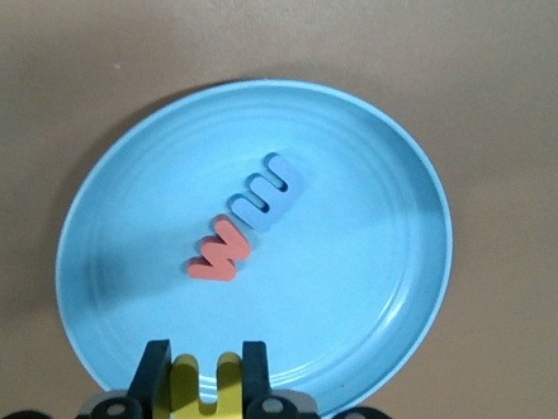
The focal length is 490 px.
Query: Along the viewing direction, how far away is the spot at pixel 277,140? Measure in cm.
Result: It's roughly 23.7 centimeters from the lens.
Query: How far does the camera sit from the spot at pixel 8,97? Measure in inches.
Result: Depth: 8.3 inches.
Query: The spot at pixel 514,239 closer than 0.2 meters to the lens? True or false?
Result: false
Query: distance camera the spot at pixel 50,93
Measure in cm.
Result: Estimated at 21.4 centimeters.
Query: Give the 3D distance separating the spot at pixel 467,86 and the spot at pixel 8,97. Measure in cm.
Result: I'd say 22.4 centimeters.
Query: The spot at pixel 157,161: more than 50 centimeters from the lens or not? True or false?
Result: false
